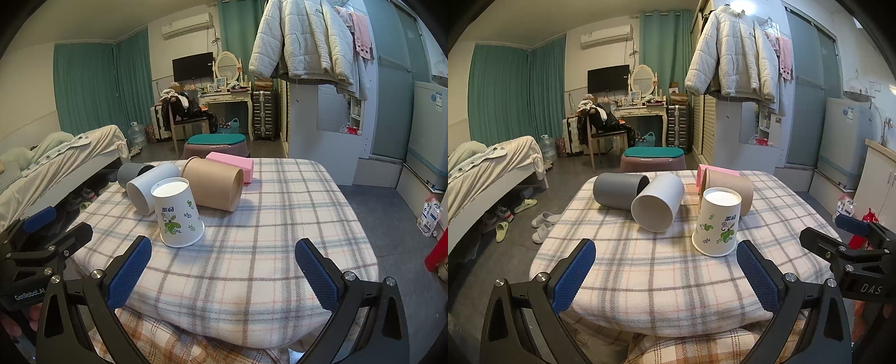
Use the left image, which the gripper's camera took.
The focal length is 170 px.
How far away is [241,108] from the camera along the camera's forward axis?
2.352 m

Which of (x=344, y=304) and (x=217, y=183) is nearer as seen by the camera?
(x=344, y=304)

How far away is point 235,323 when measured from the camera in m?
0.142

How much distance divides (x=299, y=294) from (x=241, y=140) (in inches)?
29.46

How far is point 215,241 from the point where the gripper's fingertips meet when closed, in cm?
11.8

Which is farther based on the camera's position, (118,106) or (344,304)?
(118,106)

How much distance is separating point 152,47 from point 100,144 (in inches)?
96.45

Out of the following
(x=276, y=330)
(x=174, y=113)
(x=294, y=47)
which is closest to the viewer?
(x=276, y=330)

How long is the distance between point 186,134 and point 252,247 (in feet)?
7.602

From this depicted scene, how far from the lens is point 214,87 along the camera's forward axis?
2.326m

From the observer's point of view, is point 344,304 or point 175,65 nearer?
point 344,304

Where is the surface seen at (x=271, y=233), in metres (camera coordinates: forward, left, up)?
(0.241, -0.069, -0.066)

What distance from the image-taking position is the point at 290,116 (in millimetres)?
1071

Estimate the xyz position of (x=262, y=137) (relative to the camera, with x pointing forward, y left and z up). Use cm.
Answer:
(233.8, -54.3, 72.0)

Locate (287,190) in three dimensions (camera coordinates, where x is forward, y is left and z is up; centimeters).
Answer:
(33.4, -12.8, -0.4)

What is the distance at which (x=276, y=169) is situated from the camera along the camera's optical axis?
414mm

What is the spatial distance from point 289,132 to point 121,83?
3666mm

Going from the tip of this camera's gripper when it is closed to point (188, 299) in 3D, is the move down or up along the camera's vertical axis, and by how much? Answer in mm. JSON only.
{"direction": "down", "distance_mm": 91}

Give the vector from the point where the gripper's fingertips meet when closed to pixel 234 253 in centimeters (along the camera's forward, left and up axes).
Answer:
(8.9, -1.3, -5.0)

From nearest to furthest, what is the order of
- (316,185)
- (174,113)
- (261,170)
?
1. (316,185)
2. (261,170)
3. (174,113)

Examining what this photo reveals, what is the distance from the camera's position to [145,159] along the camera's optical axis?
216.1 centimetres

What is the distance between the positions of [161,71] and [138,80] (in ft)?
2.085

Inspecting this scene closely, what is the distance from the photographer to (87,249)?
223 millimetres

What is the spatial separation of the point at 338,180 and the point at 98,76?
4.135 metres

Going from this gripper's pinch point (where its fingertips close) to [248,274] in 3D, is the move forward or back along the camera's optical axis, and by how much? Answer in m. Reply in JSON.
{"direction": "forward", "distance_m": 0.059}

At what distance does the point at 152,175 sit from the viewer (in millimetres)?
300

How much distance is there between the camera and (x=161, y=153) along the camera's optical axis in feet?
7.556
